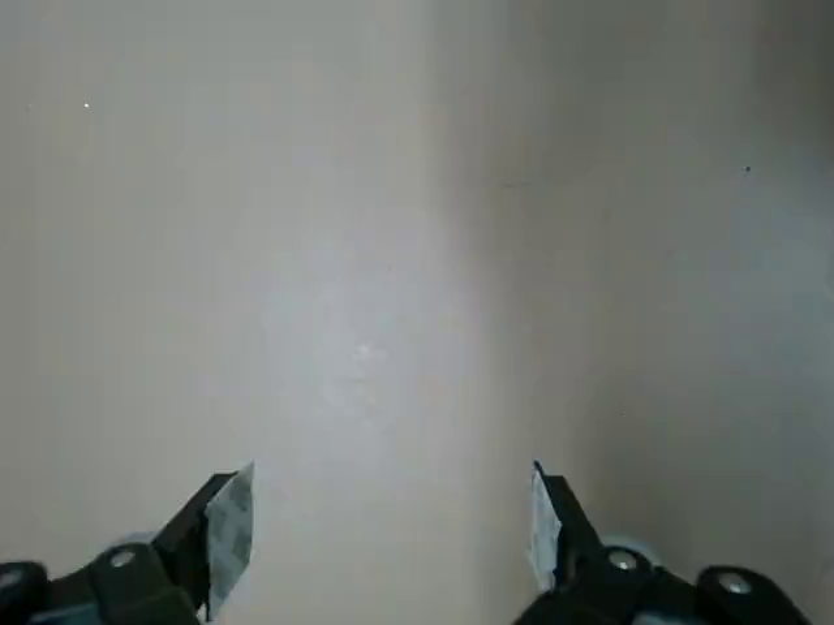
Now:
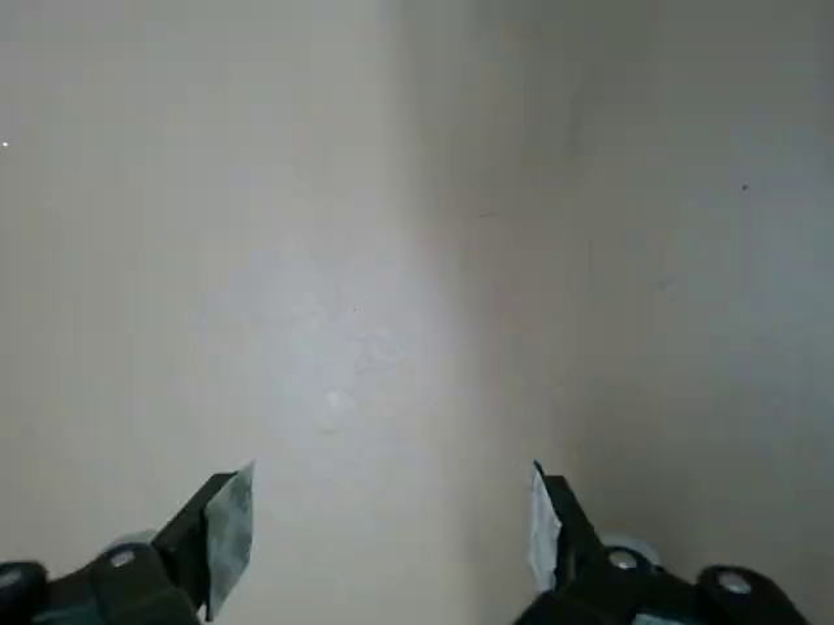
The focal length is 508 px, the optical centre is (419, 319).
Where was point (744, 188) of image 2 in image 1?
[747, 168]
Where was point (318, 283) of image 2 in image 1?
[357, 242]
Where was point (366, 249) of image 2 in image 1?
[402, 212]
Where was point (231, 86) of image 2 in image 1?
[288, 60]
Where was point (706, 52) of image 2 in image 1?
[717, 44]
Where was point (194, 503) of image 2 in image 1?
on the gripper
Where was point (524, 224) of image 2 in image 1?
[546, 195]
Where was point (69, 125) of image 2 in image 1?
[141, 90]
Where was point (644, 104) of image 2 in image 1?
[659, 89]
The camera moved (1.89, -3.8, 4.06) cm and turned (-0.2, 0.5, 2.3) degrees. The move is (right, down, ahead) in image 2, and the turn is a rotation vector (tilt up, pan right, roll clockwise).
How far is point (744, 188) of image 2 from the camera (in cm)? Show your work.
In image 1: (747, 168)
Lens distortion: small
With the camera's turn undone = (747, 168) rotated by (0.2, -0.5, -2.3) degrees = (735, 154)
Disparity in y = 154 − 188 = -34 px
Pixels from centre = 154 − 319 = -165 px
Depth = (focal length × move down − pixels from centre × move ahead) / disparity = (508 × (-3.8) − (-165) × 4.06) / (-34) = (-1930.4 − (-669.9)) / (-34) = -1260.5 / (-34) = 37.1 cm
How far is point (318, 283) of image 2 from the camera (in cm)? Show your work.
In image 1: (357, 242)
Lens distortion: small
With the camera's turn undone = (357, 242) rotated by (0.2, -0.5, -2.3) degrees = (349, 243)
Disparity in y = 243 − 283 = -40 px
Pixels from centre = 243 − 319 = -76 px
Depth = (focal length × move down − pixels from centre × move ahead) / disparity = (508 × (-3.8) − (-76) × 4.06) / (-40) = (-1930.4 − (-308.56)) / (-40) = -1621.84 / (-40) = 40.5 cm
